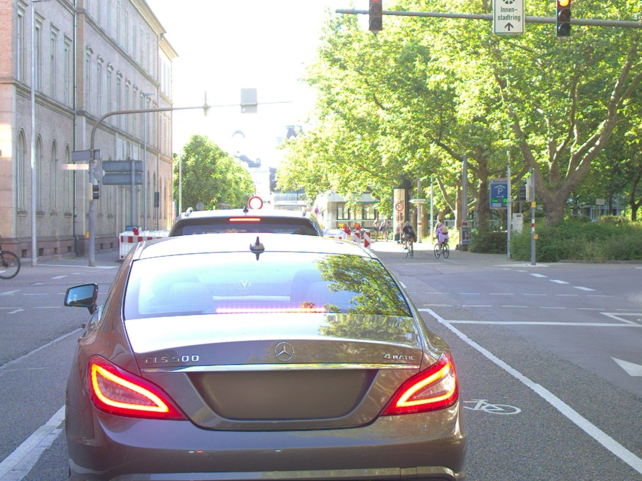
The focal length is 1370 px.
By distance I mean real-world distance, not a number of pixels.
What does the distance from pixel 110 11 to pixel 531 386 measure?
50.7 meters

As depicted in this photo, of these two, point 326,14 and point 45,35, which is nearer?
point 45,35

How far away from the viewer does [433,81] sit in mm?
65199

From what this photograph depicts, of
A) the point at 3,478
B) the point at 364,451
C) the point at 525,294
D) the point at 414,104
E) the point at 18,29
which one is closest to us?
the point at 364,451

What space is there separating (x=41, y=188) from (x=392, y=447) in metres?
42.6

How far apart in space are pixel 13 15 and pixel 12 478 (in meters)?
37.7

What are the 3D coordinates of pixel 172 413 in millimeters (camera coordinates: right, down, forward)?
(-611, 709, 5660)

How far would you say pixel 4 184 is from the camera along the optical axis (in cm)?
4418

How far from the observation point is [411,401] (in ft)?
19.1

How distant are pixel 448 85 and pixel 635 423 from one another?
46.8 m

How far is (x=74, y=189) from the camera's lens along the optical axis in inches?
2116

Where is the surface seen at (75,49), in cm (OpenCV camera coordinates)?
(-961, -744, 5378)

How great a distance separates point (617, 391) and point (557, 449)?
348cm

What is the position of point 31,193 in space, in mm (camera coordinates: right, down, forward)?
(-9807, -1602, 46562)

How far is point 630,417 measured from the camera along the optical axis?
1100 centimetres

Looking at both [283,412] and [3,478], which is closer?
[283,412]

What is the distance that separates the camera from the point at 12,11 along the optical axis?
4411cm

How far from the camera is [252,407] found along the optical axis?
5.69 meters

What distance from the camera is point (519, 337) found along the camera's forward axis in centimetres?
1847

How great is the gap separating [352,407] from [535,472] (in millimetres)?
2987

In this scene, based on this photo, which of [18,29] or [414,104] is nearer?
[18,29]

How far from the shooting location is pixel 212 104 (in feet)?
157

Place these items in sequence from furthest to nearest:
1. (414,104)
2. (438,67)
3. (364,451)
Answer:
(414,104), (438,67), (364,451)
